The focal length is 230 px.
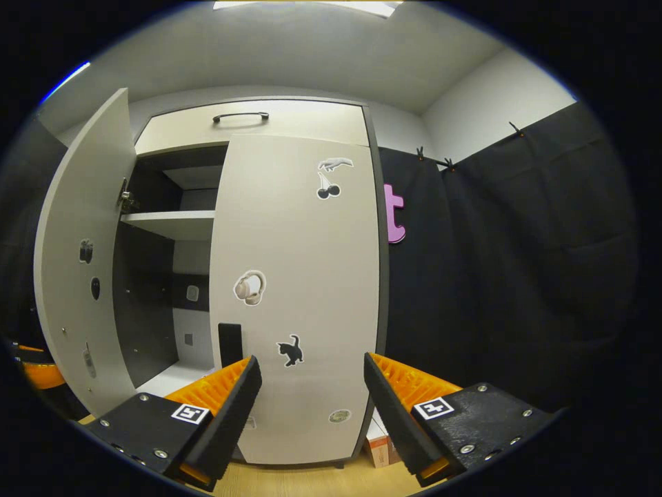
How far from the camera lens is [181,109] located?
340mm

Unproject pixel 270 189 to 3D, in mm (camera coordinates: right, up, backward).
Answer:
(-90, 103, -313)

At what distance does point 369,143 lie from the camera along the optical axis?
386 millimetres

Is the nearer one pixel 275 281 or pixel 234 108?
pixel 275 281

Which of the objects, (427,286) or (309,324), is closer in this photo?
(309,324)

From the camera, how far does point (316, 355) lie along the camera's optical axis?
0.291 m

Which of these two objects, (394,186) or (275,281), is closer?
(275,281)

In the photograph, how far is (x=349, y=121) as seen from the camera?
39.5 centimetres

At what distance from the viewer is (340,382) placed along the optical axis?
29.3 cm

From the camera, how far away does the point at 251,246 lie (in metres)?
0.292

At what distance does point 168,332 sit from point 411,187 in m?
1.154

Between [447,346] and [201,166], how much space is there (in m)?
1.188

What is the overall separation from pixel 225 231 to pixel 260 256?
2.63 inches

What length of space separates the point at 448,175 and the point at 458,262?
53.6cm

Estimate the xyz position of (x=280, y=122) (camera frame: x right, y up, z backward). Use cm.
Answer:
(-9.5, 29.4, -36.8)

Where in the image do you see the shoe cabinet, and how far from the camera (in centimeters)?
(252,123), 36.2 centimeters

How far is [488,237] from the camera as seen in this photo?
0.773 m

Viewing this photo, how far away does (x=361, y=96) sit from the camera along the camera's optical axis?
1576 mm
